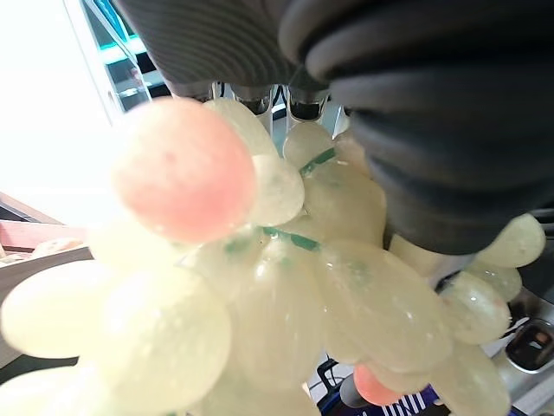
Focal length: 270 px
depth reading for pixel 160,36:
0.067 m
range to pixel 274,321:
0.083 m
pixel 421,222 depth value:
0.066 m
